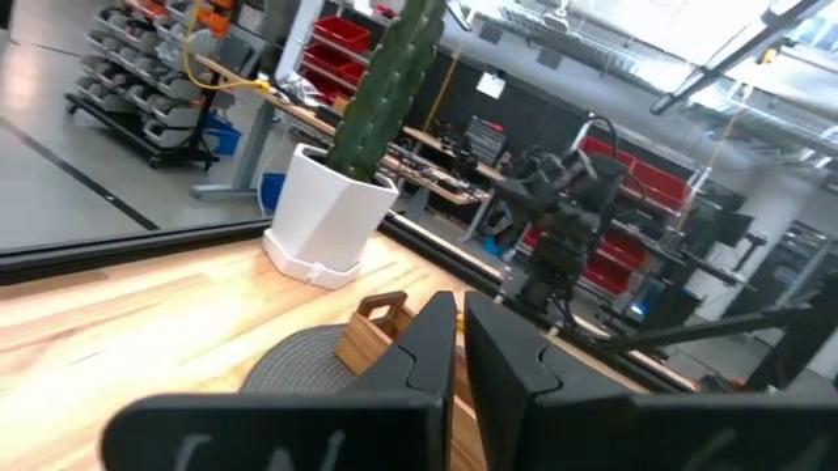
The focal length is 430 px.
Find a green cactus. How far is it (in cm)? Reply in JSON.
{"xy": [406, 51], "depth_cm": 45.6}
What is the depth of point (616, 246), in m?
4.094
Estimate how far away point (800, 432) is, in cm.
3.4
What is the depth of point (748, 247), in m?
3.494
